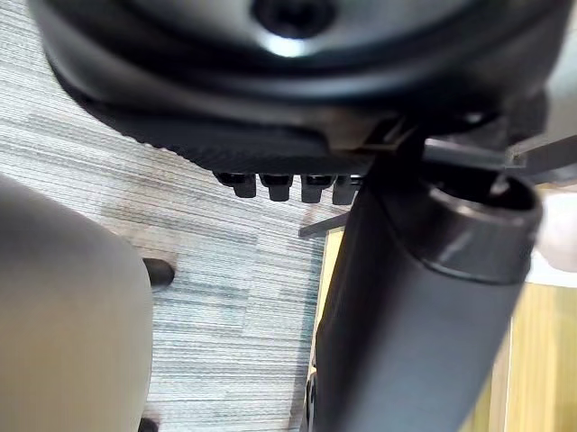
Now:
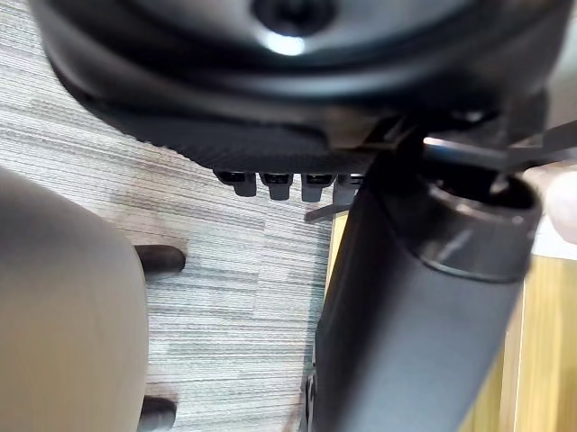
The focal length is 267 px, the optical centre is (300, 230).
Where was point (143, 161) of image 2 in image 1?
[136, 175]
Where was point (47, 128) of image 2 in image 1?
[42, 141]
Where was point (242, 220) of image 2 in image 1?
[235, 234]
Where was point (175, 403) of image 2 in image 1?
[157, 424]
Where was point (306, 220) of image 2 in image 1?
[299, 236]
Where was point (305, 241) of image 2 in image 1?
[298, 257]
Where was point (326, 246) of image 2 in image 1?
[320, 262]
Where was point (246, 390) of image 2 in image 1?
[232, 412]
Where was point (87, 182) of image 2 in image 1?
[78, 195]
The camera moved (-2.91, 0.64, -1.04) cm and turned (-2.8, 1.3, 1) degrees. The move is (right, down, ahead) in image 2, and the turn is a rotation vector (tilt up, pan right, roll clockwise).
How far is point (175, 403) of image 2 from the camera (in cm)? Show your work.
Match in image 1: (157, 424)
Lens distortion: small
Without the rotation = (157, 424) rotated by (2.8, -1.3, -1) degrees = (157, 409)
Parallax in x = 157 - 175 = -18 px
Pixels from centre = 157 - 300 = -143 px
Depth = (focal length × move right - pixels from centre × move ahead) / parallax = (267 × (-2.91) - (-143) × (-1.04)) / (-18) = (-776.97 - 148.72) / (-18) = -925.69 / (-18) = 51.4 cm
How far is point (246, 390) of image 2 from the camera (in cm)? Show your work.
Match in image 1: (232, 412)
Lens distortion: small
Without the rotation = (232, 412) rotated by (2.8, -1.3, -1) degrees = (231, 396)
Parallax in x = 231 - 246 = -15 px
Pixels from centre = 231 - 300 = -69 px
Depth = (focal length × move right - pixels from centre × move ahead) / parallax = (267 × (-2.91) - (-69) × (-1.04)) / (-15) = (-776.97 - 71.76) / (-15) = -848.73 / (-15) = 56.6 cm
